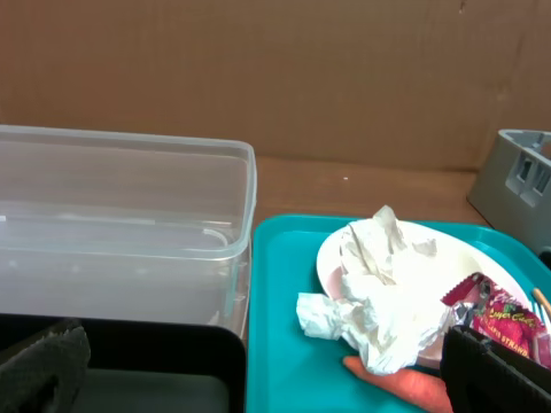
**how far is the round pale plate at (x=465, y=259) in front of gripper along the direction its pointing**
0.24m.

**Estimate the left/right move needed to align the gripper with the round pale plate.**
Right 0.20m.

**Relative to the hand, does the white napkin at (x=392, y=319) fall on the left or right?**
Right.

**Please report the distance between the fingertips and the red snack wrapper.**
0.20m.

